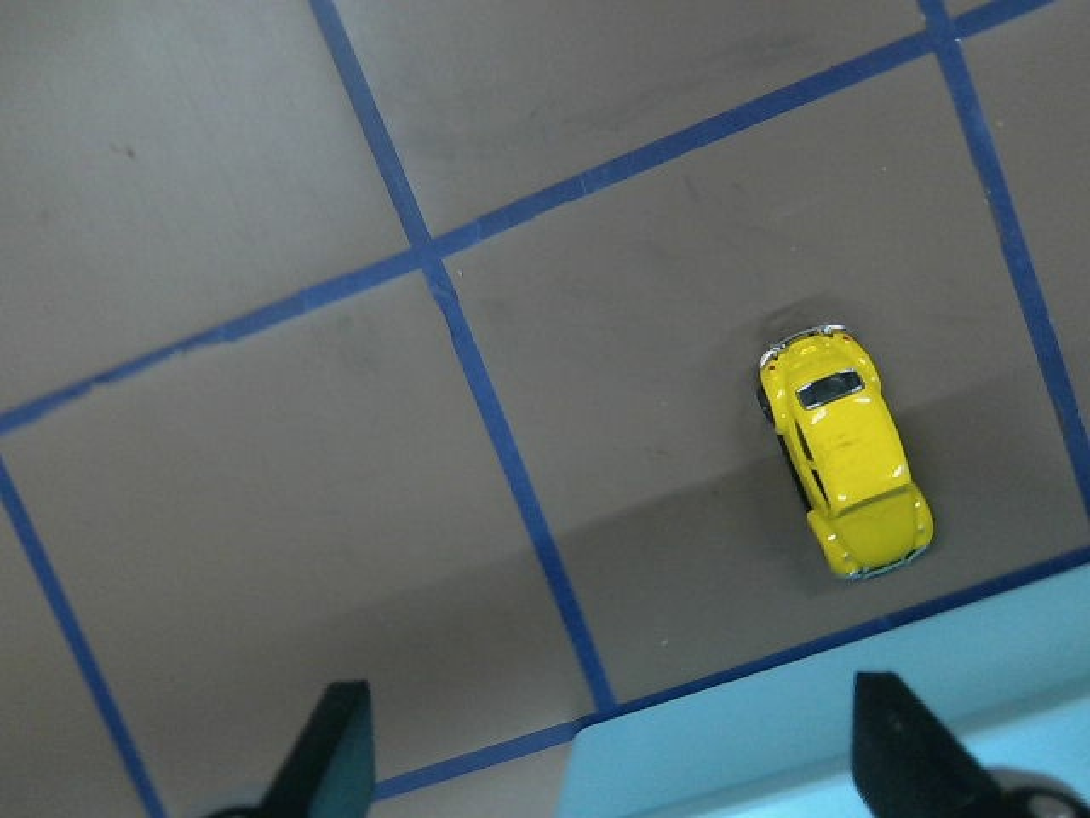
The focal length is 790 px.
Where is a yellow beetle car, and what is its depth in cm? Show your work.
Pixel: (820, 387)
Edges: (797, 335), (892, 569)
Apparent size = sqrt((892 - 797)^2 + (569 - 335)^2) = 253 px
True size: about 11.1 cm
Depth = focal length * true size / apparent size = 790 * 11.1 / 253 = 34.7 cm
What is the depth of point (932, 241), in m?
0.343
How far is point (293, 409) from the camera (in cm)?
37.5
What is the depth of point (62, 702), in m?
0.406
